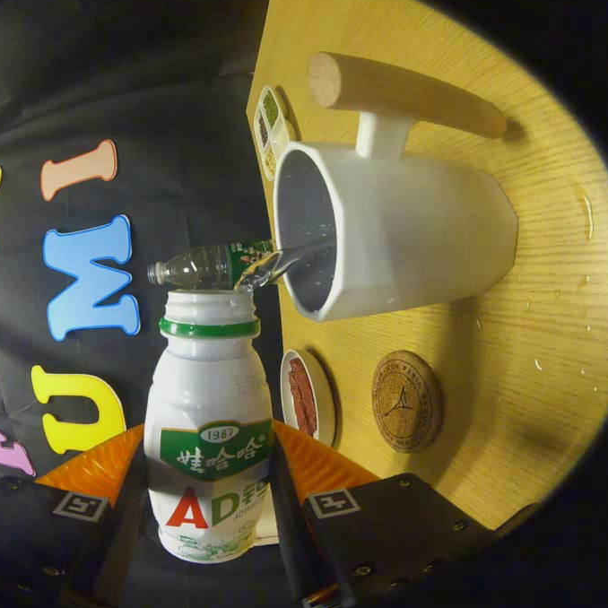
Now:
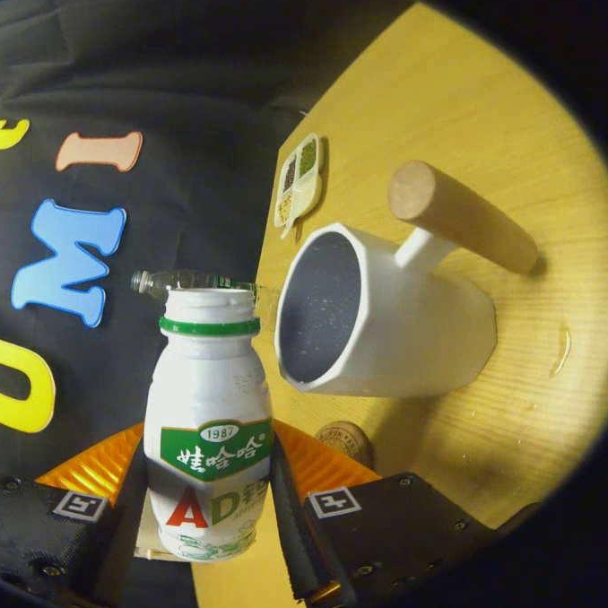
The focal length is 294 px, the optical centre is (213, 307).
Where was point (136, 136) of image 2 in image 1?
[107, 144]
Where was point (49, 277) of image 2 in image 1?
[79, 301]
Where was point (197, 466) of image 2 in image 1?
moved
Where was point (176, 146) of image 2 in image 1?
[149, 141]
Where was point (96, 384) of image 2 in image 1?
hidden
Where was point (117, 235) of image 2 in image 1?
[127, 241]
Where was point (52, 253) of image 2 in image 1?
[73, 278]
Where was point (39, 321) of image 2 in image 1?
[84, 345]
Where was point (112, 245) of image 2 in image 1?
[126, 251]
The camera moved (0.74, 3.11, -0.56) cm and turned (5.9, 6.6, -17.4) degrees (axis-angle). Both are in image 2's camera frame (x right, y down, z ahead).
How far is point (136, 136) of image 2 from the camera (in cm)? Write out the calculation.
In image 1: (107, 144)
Lens distortion: too large to triangulate
Depth by eye ≈ 78.2 cm
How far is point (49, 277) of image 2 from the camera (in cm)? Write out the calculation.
In image 1: (79, 301)
Lens distortion: too large to triangulate
Depth by eye ≈ 73.7 cm
